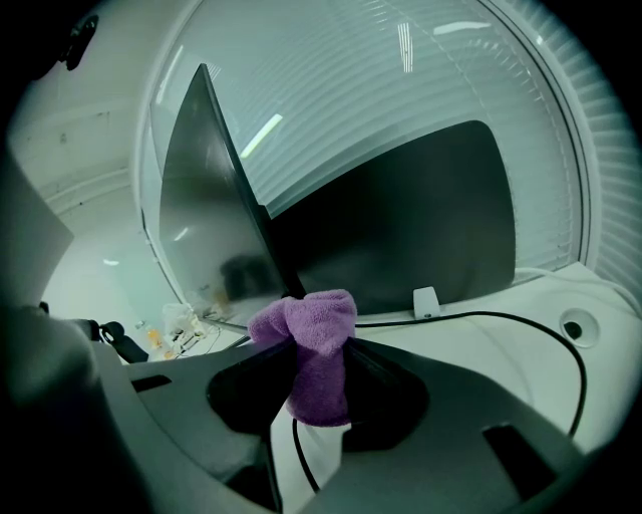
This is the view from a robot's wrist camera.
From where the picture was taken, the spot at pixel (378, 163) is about 0.170 metres away.
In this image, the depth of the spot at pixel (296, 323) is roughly 0.091 metres.
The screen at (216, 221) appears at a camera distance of 0.137 metres.
